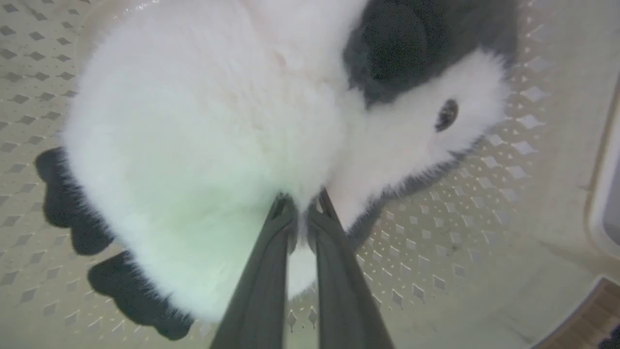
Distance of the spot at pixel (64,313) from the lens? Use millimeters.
119 mm
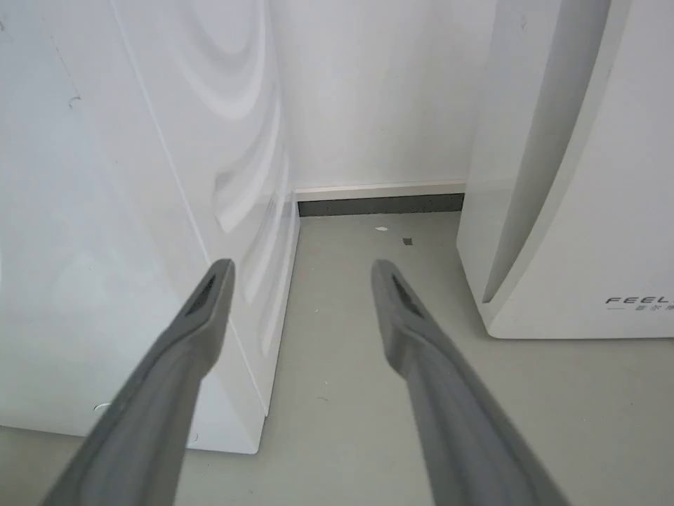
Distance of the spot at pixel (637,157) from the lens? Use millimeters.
316 mm
